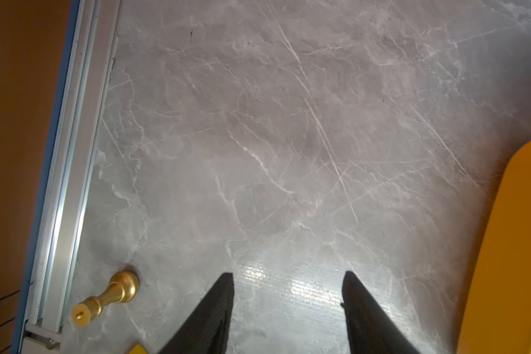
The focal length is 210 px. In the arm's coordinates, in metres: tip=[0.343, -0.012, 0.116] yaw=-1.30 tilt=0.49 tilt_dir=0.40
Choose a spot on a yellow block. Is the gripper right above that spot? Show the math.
Yellow block: pixel (517, 308)
Going straight down, the gripper lands at: (296, 224)
Offset right in the image ≈ 0.143 m
Offset up in the image ≈ -0.035 m
Image right, in the arm's axes = (cos(yaw), sin(yaw)) = (cos(-1.30), sin(-1.30)) = (0.267, -0.964)
Image up, in the arm's axes = (-sin(yaw), cos(yaw)) = (0.964, 0.267)
Move = offset right × image right + offset up × image up = 0.143 × (0.267, -0.964) + (-0.035) × (0.964, 0.267) = (0.004, -0.147) m
Goal = tip + move = (0.343, -0.012) + (0.004, -0.147) = (0.347, -0.159) m
Distance to move = √(0.004² + (-0.147)²) = 0.147 m
Lined up (within 0.02 m)? 0.147 ≥ 0.02, so no
